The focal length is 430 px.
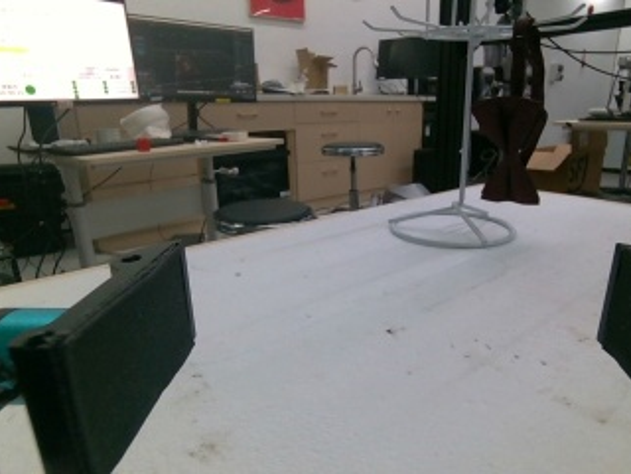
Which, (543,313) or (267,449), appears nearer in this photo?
(267,449)

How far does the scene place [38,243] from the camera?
248.9 centimetres

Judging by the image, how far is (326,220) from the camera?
1.729 ft

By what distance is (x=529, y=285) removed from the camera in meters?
0.32

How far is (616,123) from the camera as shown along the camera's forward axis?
5.519 ft

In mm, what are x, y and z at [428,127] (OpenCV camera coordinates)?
(949, -913, 3497)

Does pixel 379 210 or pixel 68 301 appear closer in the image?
pixel 68 301

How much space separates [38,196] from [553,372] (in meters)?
2.73

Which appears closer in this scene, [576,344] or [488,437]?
[488,437]

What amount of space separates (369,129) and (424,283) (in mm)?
2997

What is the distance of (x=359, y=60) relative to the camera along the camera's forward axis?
337.3 cm

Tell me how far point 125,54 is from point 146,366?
6.091 feet

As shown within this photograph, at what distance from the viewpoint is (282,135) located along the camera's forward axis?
284.5 cm

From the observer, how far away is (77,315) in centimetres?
6.5

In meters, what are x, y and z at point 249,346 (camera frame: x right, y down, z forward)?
(-0.039, 0.065, 0.260)

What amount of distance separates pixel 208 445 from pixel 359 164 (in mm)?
3132

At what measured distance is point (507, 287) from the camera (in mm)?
320
